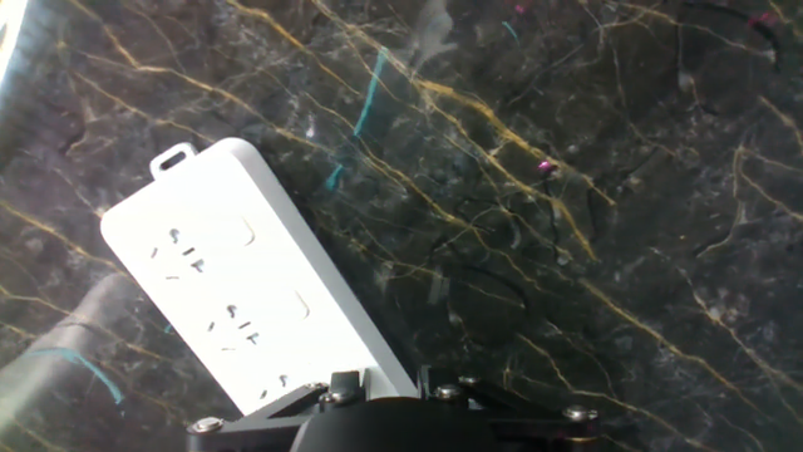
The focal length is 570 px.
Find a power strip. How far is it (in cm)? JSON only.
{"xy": [210, 237], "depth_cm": 24.4}
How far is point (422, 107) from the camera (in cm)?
24.8
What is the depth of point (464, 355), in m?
0.289
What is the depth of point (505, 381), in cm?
29.0
